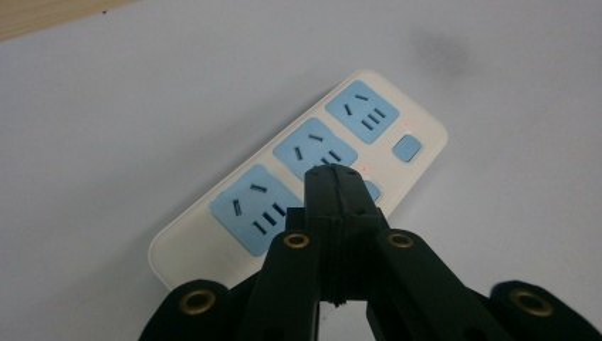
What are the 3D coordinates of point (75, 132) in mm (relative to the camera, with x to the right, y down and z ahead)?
(-131, -22, 178)

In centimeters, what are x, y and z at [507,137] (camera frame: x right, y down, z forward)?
(15.3, -2.5, 22.7)

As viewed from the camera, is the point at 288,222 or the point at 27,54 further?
the point at 27,54

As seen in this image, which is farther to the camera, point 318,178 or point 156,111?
point 156,111

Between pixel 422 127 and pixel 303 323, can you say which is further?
pixel 422 127

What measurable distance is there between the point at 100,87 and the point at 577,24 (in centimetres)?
42.0

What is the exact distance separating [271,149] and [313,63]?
3.95 inches

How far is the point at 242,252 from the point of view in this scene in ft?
0.45

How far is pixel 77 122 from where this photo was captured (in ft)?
0.59

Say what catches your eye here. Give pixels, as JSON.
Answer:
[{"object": "strip", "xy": [305, 171]}]

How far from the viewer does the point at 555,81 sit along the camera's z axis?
10.27 inches

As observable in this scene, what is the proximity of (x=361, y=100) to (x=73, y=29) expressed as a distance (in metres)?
0.20

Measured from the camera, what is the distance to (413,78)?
9.34 inches

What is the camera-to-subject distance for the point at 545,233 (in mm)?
198

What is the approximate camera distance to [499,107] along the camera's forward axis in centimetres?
23.8

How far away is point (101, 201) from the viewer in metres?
0.17

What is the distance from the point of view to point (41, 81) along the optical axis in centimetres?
18.9

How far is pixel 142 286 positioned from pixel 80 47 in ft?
0.54
